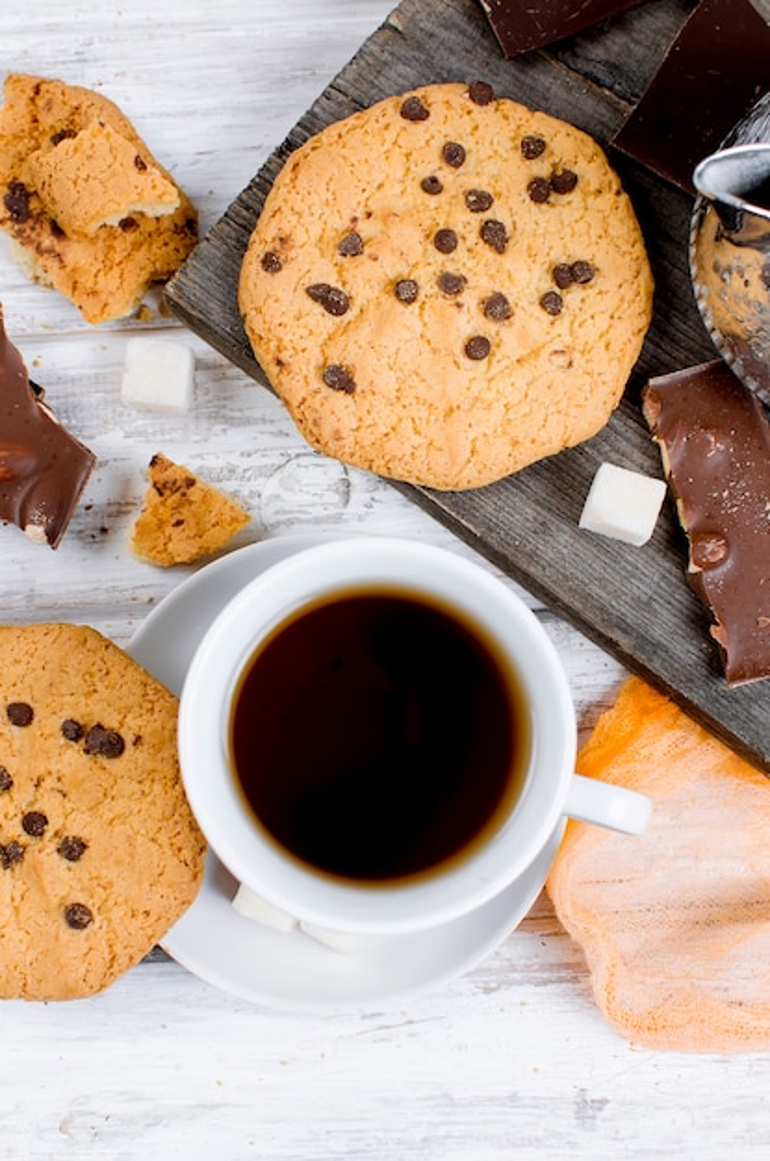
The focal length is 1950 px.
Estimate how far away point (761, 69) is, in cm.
47.7
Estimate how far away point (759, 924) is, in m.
0.517
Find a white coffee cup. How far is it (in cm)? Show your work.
Pixel: (449, 874)
Opposite edges: (190, 666), (642, 829)
Apparent size = √((642 - 190)² + (829 - 666)²) = 480 px
Physical size ≈ 11.2 cm
Distance = focal length · physical size / apparent size = 1950 · 11.2 / 480 = 45.5 cm
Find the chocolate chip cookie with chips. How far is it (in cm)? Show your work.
Pixel: (448, 286)
Opposite edges: (240, 305), (648, 267)
Apparent size = √((648 - 240)² + (305 - 267)²) = 410 px
Physical size ≈ 9.9 cm
Distance = focal length · physical size / apparent size = 1950 · 9.9 / 410 = 47.1 cm
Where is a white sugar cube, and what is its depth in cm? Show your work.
Pixel: (622, 505)
Opposite edges: (585, 505), (661, 503)
Apparent size = √((661 - 585)² + (505 - 503)²) = 76 px
Physical size ≈ 1.9 cm
Distance = focal length · physical size / apparent size = 1950 · 1.9 / 76 = 48.8 cm
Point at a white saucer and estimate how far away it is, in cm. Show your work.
Pixel: (295, 952)
Opposite edges: (166, 599), (377, 1004)
Apparent size = √((377 - 166)² + (1004 - 599)²) = 457 px
Physical size ≈ 11.6 cm
Distance = focal length · physical size / apparent size = 1950 · 11.6 / 457 = 49.5 cm
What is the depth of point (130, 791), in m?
0.479
